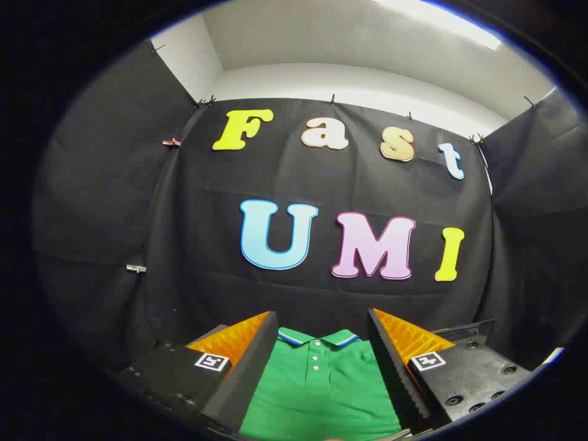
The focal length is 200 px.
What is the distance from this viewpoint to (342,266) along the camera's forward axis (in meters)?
0.797

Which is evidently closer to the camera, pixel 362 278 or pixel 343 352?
pixel 343 352

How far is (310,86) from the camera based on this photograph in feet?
3.501

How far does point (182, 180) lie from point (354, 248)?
94.1cm

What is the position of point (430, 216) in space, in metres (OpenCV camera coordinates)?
(0.668, -0.030, 0.825)

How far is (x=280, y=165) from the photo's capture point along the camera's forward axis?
3.021 feet

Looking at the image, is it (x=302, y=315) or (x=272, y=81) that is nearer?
(x=302, y=315)

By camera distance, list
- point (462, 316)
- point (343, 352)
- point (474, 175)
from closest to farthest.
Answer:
1. point (343, 352)
2. point (462, 316)
3. point (474, 175)

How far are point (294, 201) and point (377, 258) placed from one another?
0.462 m

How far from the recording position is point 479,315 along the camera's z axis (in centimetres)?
66.0

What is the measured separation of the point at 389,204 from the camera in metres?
0.850

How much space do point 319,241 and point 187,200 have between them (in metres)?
0.686

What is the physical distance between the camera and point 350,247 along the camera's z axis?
81.4cm

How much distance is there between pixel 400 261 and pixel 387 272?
0.087m

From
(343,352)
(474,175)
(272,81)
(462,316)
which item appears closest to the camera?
(343,352)

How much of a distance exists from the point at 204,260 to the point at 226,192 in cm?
36.5

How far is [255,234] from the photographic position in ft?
2.772

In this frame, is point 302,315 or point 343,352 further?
point 302,315

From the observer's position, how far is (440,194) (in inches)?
33.37

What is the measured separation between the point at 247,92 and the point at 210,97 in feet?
0.941

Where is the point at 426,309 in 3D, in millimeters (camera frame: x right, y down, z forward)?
(623, 498, 722)

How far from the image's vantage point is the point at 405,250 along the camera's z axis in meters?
0.795

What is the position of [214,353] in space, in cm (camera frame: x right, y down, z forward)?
(-4.4, 7.5, 7.3)
